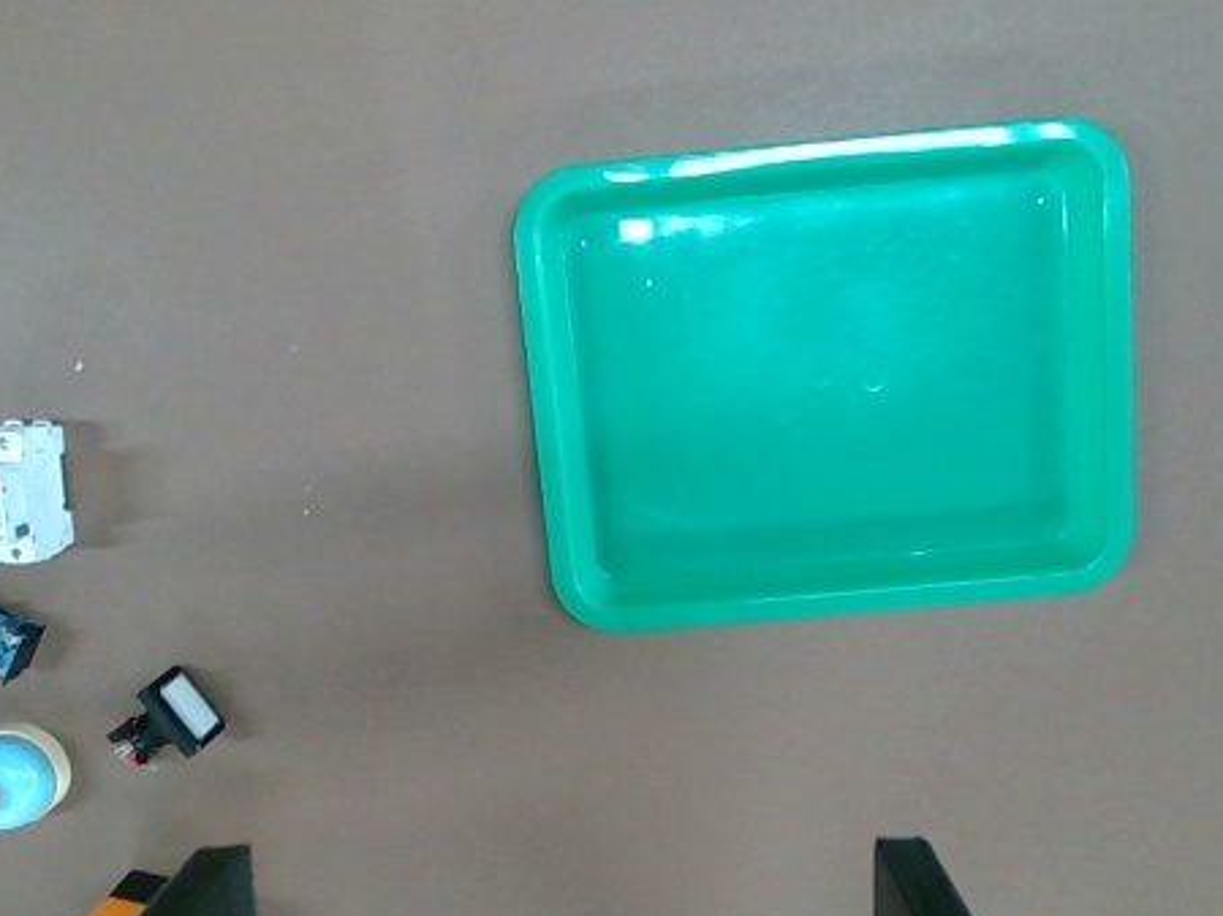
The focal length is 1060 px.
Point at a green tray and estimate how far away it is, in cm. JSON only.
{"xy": [835, 365], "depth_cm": 60.7}
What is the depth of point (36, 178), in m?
0.601
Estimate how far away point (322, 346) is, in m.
0.614
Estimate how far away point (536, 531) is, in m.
0.630
